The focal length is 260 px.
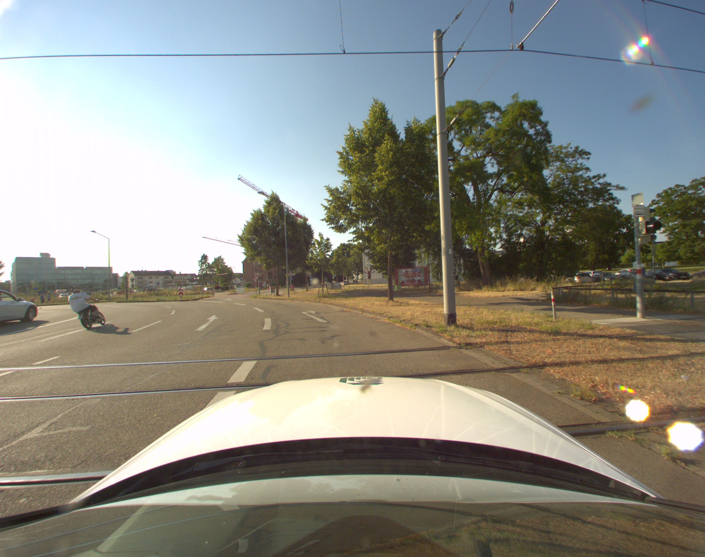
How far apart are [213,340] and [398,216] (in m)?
8.61

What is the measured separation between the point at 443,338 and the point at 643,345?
4089 mm

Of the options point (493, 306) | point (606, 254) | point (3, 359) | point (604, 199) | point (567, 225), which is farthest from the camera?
point (606, 254)

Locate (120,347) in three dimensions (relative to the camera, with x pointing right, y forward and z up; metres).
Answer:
(-6.12, 6.81, -1.80)

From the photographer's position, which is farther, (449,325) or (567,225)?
(567,225)

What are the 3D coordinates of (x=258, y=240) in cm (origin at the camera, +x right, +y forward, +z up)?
(-1030, 2756, 379)

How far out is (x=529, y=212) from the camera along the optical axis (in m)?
24.9

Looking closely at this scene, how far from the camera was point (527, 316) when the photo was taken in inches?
349

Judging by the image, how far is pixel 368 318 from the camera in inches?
429

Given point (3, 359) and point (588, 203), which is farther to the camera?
point (588, 203)

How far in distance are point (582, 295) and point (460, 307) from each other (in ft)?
22.9

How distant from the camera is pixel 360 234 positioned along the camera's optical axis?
55.3 ft

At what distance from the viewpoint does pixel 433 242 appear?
92.1 feet

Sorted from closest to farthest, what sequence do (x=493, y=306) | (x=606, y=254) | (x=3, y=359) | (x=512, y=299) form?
(x=3, y=359), (x=493, y=306), (x=512, y=299), (x=606, y=254)

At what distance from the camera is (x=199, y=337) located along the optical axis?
7.83 m

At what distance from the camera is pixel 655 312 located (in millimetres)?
9319

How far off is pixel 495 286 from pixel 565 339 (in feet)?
53.1

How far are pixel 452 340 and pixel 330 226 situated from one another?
1231cm

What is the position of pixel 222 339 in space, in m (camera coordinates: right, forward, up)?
(-3.77, 7.37, -1.74)

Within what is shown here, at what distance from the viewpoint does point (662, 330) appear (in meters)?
6.71

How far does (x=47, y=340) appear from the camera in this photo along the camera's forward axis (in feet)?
25.9

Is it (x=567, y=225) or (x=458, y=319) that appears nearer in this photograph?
(x=458, y=319)

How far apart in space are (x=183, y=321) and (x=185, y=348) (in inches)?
246
